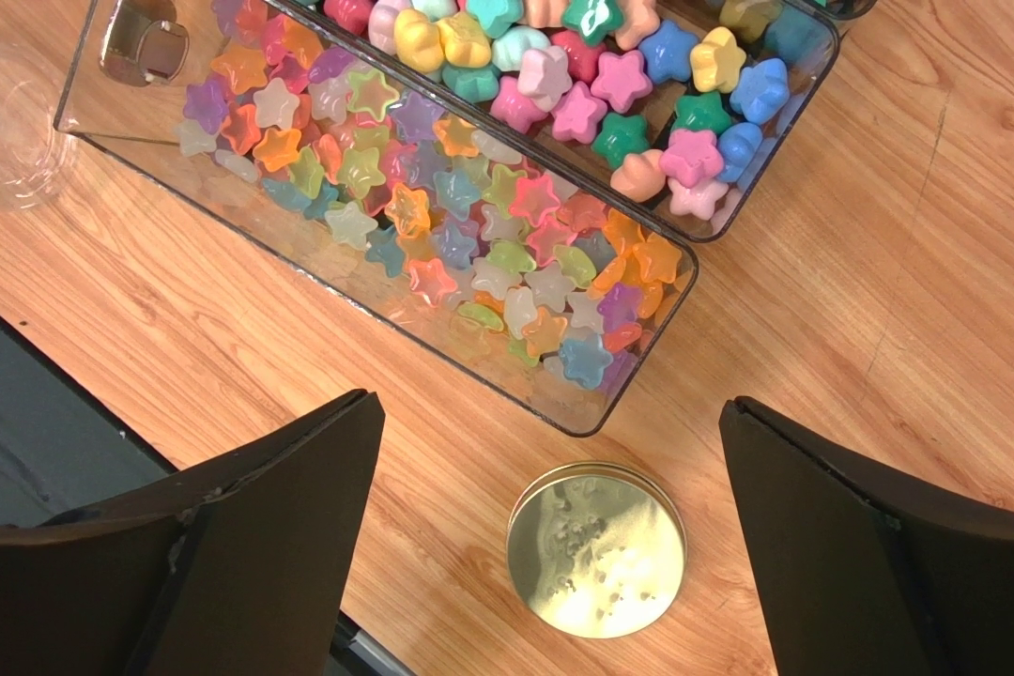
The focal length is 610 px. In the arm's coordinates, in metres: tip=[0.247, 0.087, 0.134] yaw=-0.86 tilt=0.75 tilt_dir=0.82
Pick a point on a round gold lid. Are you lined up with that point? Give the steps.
Round gold lid: at (597, 550)
Going straight down, the gripper lands at: (578, 345)
Gap right in the picture: about 0.007 m
Gap up in the picture: about -0.097 m
Picture right, in the arm's axes = (cos(yaw), sin(yaw)) = (cos(-0.86), sin(-0.86)) = (0.652, -0.758)
Picture up, in the arm's axes = (-sin(yaw), cos(yaw)) = (0.758, 0.652)
Move = gap right * picture right + gap up * picture up = 0.007 * (0.652, -0.758) + (-0.097) * (0.758, 0.652) = (-0.069, -0.069) m
New position = tip + move = (0.247, 0.087) + (-0.069, -0.069) = (0.178, 0.018) m
Length of the move = sqrt((-0.069)^2 + (-0.069)^2) = 0.098 m
Lined up (within 0.02 m)? 0.098 >= 0.02, so no
